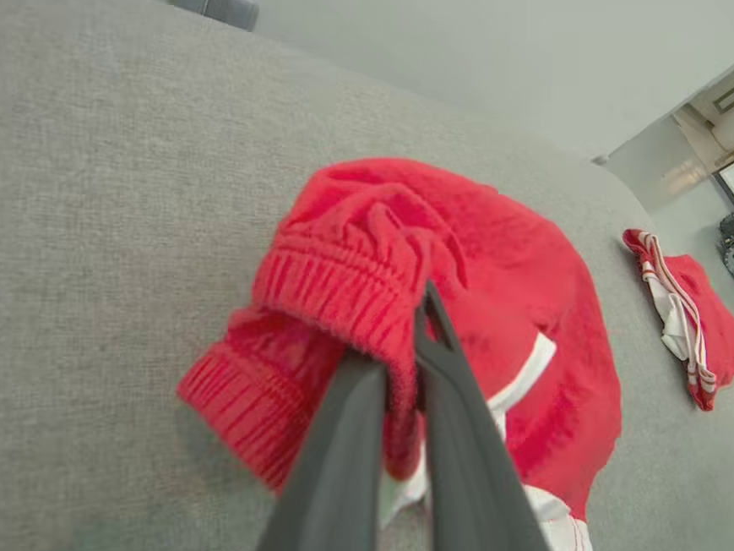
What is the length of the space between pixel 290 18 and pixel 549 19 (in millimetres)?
419

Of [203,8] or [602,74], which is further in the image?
[602,74]

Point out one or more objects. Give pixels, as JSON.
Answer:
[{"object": "red garment", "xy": [508, 315]}]

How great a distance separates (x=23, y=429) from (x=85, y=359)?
0.026 metres

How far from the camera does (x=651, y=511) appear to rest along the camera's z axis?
277 mm

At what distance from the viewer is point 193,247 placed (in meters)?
0.183

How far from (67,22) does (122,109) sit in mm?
65

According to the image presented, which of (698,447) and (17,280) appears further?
(698,447)

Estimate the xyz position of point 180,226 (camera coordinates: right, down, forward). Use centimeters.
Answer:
(-8.2, -2.2, 18.4)

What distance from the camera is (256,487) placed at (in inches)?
6.05

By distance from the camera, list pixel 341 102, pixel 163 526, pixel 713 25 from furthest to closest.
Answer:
pixel 713 25 > pixel 341 102 > pixel 163 526

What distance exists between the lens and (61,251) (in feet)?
0.510

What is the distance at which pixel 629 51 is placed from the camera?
2.419 ft

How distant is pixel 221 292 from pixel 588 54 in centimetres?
83.4

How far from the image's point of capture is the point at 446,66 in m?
0.691

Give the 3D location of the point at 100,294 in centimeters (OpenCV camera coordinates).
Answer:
(-9.8, 0.7, 15.6)

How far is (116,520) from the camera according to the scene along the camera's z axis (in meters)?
0.130

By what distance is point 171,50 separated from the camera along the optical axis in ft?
0.784
